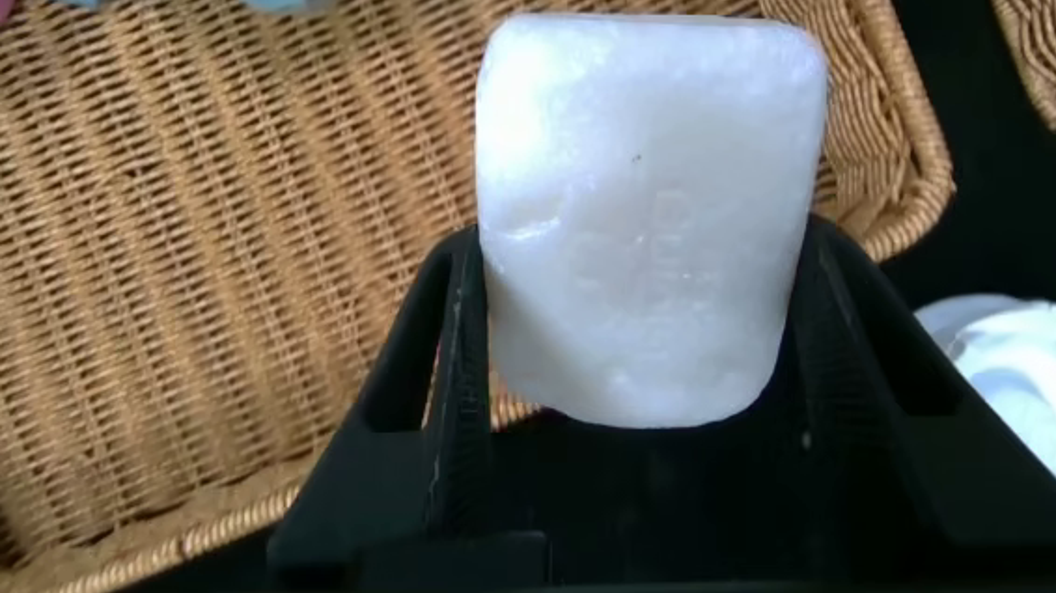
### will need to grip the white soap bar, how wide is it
Around 5.9 cm

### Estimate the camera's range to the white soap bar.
Around 9.9 cm

